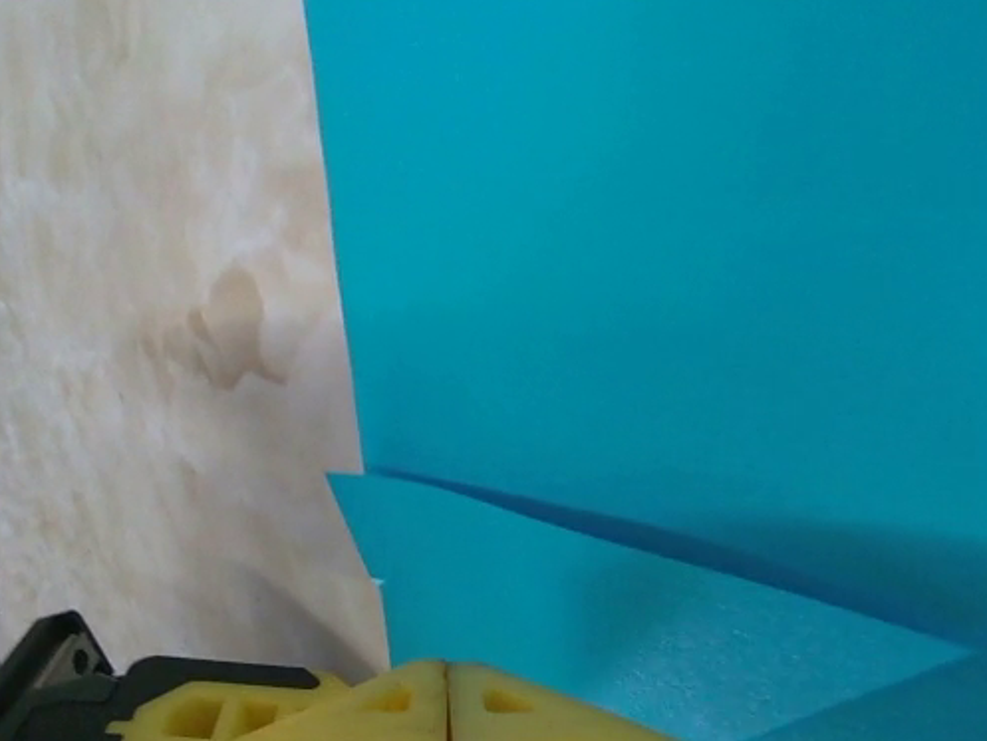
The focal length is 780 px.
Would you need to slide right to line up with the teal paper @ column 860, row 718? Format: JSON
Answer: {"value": true}
